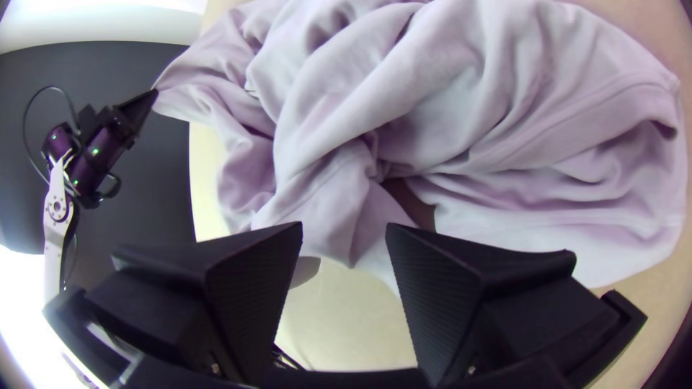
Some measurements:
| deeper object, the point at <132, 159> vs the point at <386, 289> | The point at <132, 159> |
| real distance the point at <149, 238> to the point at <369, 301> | 58.1 inches |
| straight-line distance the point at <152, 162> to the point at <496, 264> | 59.7 inches |
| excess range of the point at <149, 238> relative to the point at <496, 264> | 40.1 inches |
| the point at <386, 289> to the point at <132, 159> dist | 57.0 inches |
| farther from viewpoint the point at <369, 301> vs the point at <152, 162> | The point at <152, 162> |
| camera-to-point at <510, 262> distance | 1.8 inches |
